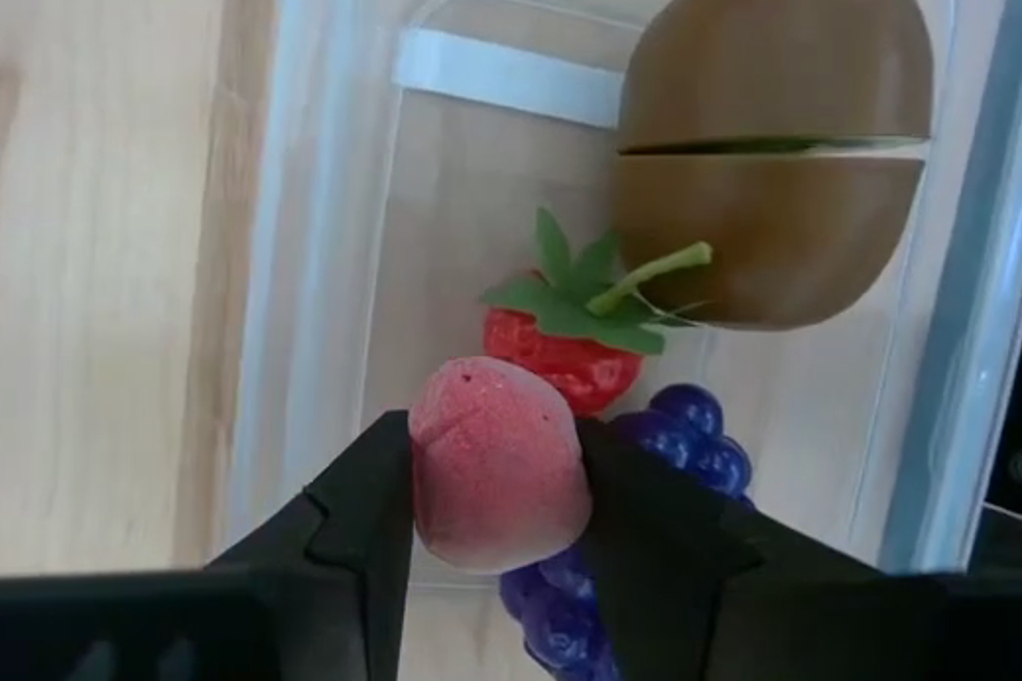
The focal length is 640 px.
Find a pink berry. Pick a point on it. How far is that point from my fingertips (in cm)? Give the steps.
Where the fingertips would meet: at (503, 449), depth: about 11.0 cm
Pink berry: at (495, 461), depth: about 8.8 cm
Forward = object depth - fingertip depth = 8.8 - 11.0 = -2.2 cm
Right of the fingertips: about -0.3 cm
Down from the fingertips: about -0.2 cm
Straight-line distance = sqrt(forward^2 + right^2 + down^2) = sqrt((-2.2)^2 + (-0.3)^2 + (-0.2)^2) = 2.2 cm
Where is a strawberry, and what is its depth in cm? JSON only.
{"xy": [568, 353], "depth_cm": 11.4}
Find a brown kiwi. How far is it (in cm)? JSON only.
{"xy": [776, 146], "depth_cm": 10.5}
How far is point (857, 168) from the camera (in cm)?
10.3
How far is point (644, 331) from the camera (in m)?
0.117
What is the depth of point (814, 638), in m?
0.047
